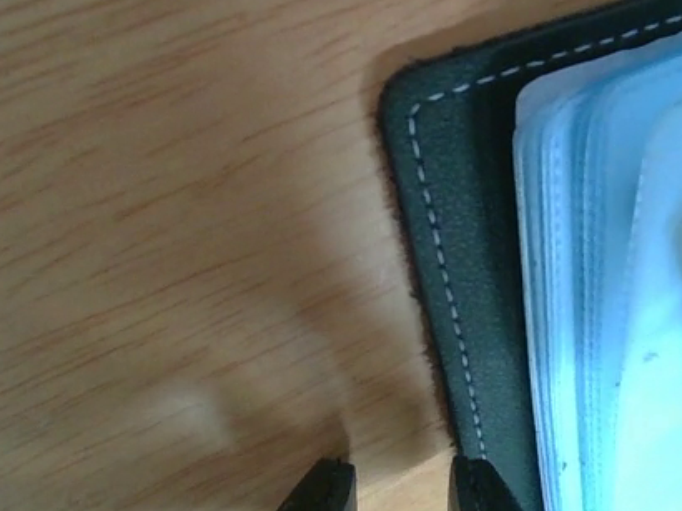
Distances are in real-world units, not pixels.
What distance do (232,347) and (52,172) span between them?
0.028 metres

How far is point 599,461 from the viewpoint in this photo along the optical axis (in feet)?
0.308

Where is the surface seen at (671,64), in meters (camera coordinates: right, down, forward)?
(0.035, -0.020, 0.066)

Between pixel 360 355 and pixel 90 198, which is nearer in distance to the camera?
pixel 90 198

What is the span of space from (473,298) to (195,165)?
38mm

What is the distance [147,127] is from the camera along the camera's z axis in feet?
0.211

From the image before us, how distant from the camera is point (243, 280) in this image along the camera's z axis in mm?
75

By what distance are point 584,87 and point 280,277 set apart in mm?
40

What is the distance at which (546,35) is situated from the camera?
0.070m

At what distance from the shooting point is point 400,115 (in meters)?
0.070

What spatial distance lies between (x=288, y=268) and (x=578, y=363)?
40 mm

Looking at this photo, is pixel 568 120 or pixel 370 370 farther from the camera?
pixel 370 370

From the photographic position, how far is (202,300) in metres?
0.075

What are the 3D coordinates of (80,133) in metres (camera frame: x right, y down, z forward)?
(-0.024, -0.011, 0.063)

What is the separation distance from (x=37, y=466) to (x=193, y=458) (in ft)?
0.059

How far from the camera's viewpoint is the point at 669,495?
0.105 meters

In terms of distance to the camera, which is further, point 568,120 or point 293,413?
point 293,413

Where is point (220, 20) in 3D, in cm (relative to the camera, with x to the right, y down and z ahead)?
(-1.1, -2.2, 6.2)

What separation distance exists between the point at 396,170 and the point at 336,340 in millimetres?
24

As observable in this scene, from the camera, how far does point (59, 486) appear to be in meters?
0.081

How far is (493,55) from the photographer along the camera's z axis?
6.9 centimetres
